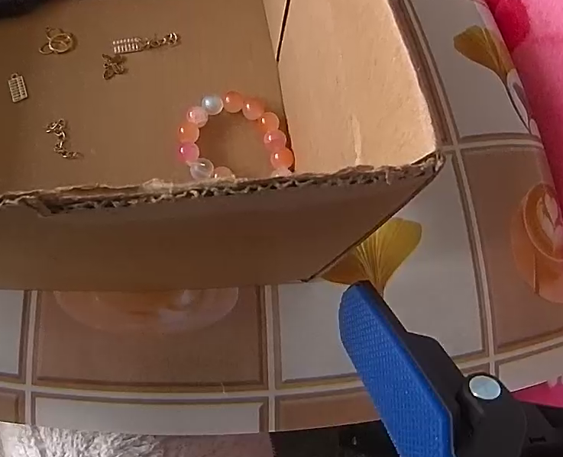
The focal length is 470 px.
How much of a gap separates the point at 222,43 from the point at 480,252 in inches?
6.28

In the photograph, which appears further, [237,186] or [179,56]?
[179,56]

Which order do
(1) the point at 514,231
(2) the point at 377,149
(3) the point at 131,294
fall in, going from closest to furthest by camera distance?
1. (2) the point at 377,149
2. (3) the point at 131,294
3. (1) the point at 514,231

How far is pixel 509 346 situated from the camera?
191mm

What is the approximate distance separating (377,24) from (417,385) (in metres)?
0.080

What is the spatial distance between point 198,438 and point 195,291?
6.2cm

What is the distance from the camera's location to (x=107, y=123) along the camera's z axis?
0.194 metres

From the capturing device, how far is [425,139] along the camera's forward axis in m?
0.092

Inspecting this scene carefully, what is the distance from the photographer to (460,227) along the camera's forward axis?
0.675 ft

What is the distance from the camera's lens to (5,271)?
0.135m

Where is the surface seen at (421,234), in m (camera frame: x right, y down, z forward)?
(0.063, 0.004, 0.205)

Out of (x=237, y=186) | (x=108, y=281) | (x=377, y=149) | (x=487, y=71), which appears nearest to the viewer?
(x=237, y=186)

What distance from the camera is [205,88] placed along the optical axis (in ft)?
0.683

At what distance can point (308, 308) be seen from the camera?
194 mm

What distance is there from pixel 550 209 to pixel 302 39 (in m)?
0.154

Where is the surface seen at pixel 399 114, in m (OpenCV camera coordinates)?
(0.027, -0.024, 0.102)

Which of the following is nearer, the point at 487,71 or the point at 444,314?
the point at 444,314

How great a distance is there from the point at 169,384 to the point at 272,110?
0.127 metres

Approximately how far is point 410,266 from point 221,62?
12.9cm

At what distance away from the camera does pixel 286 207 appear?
97 millimetres

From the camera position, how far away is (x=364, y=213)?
4.28 inches

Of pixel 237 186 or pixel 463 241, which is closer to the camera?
pixel 237 186

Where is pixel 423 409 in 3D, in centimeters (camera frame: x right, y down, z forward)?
(2.7, 3.3, 7.9)
